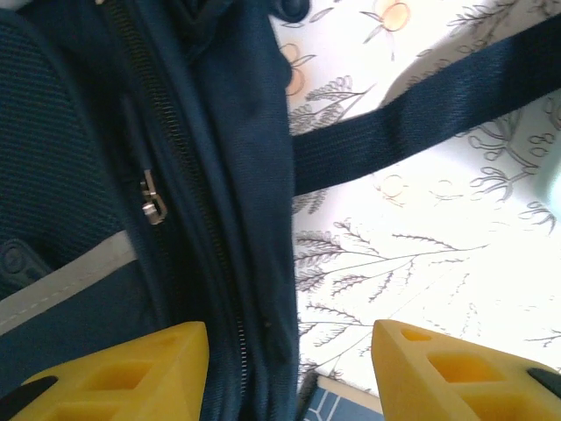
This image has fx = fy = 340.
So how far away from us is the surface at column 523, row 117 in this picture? 5.2 in
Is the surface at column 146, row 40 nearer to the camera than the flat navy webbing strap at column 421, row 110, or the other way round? the surface at column 146, row 40
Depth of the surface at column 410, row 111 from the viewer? 5.3 in
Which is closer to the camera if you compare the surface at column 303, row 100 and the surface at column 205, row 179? the surface at column 205, row 179
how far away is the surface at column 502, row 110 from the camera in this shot 5.1 in
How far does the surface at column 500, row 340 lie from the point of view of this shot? 5.6 in
